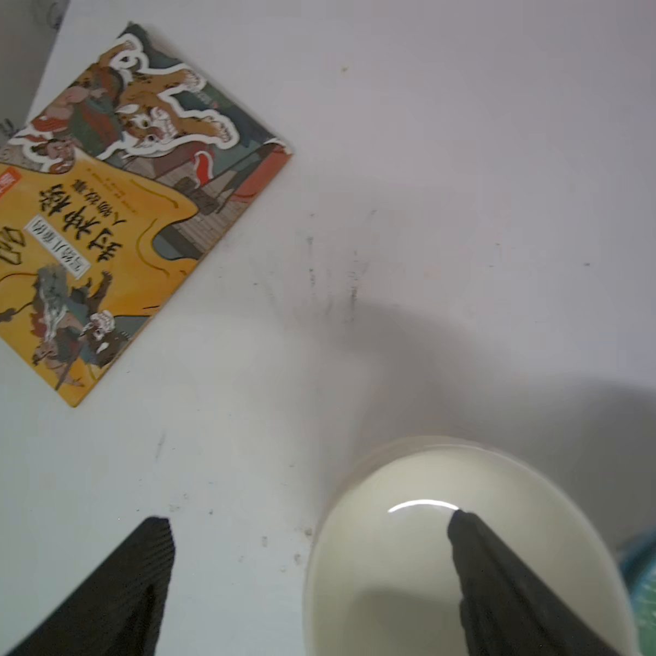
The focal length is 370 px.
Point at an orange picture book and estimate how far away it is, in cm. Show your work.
Position in the image: (87, 217)
Edges: (25, 126), (183, 279)
Span in the image = sqrt((183 - 25)^2 + (279 - 126)^2) = 220 px
Physical span: about 16.9 cm
Distance = focal length * physical span / span in the image = 370 * 16.9 / 220 = 28.4 cm
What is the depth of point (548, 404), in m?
0.222
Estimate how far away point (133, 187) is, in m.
0.272
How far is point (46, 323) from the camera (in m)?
0.257
